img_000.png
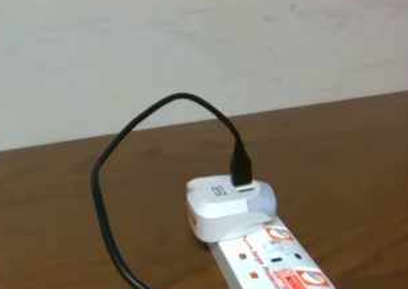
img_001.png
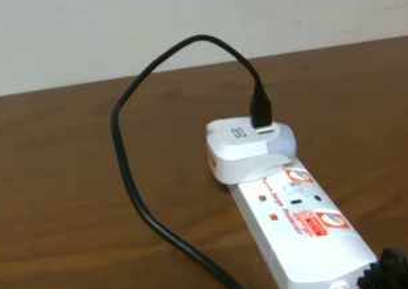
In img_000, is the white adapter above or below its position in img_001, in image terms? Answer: Below.
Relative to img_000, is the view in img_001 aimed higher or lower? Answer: Lower.
